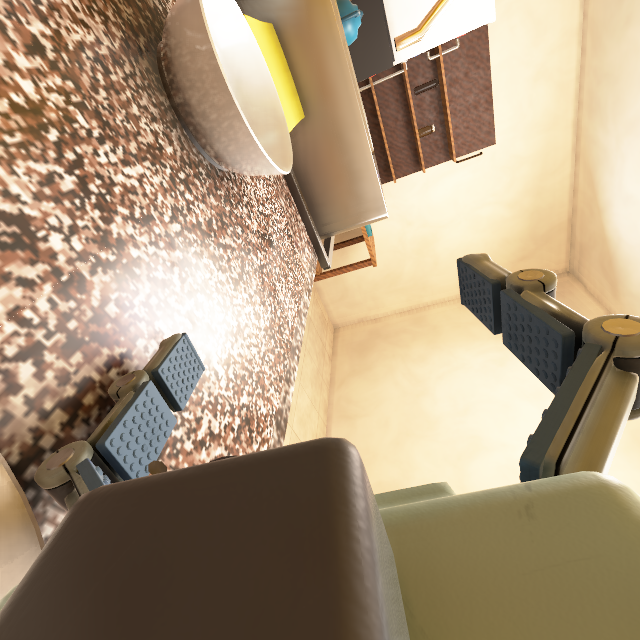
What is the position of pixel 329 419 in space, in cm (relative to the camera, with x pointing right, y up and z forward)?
(9.2, -96.6, 327.6)

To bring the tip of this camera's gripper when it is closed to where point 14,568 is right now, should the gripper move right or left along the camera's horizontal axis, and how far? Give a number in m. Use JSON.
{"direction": "left", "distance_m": 0.086}

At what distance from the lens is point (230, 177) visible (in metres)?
0.328

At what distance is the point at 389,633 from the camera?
2.1cm

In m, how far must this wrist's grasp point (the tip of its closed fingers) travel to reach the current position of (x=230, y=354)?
0.109

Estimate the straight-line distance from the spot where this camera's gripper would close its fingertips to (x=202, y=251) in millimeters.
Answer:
128

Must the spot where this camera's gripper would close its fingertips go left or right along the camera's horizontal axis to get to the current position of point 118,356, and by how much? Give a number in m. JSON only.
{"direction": "left", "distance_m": 0.097}

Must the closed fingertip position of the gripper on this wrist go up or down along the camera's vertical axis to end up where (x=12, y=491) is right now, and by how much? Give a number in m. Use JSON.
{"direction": "down", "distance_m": 0.051}

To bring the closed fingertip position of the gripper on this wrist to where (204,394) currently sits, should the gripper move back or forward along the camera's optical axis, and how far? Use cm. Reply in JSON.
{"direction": "forward", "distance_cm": 4.2}

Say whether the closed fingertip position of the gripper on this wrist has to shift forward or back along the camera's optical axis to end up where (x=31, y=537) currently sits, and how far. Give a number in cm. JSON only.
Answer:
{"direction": "back", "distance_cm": 7.4}

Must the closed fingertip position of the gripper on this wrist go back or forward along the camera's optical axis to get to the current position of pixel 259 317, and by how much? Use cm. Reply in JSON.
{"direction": "forward", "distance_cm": 14.2}

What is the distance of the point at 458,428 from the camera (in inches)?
107.45

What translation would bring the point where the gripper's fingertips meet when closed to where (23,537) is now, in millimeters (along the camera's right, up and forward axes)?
(-86, -64, -75)

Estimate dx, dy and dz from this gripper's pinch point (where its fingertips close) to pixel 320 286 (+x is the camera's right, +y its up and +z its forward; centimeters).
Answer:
(0.5, 39.8, 385.2)

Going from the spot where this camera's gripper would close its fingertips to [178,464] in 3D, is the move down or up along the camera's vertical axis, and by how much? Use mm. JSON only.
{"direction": "down", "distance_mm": 79}

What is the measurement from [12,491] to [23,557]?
0.019m

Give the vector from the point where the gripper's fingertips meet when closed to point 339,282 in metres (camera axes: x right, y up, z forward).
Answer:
(0.229, 0.440, 3.797)

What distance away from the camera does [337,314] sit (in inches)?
167.59
